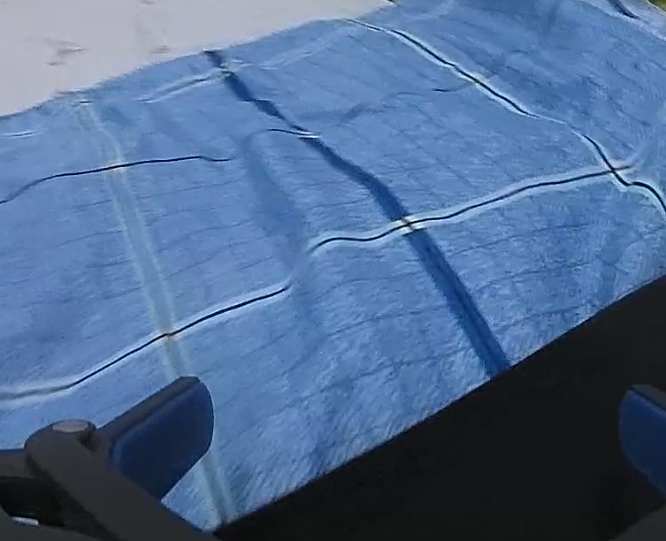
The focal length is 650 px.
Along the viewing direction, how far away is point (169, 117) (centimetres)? 34.4 cm
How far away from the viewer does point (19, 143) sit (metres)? 0.322 m
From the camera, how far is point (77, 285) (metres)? 0.251 m
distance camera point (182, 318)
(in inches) 9.4 in
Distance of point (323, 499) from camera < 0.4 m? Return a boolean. true
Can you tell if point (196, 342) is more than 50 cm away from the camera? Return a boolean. false
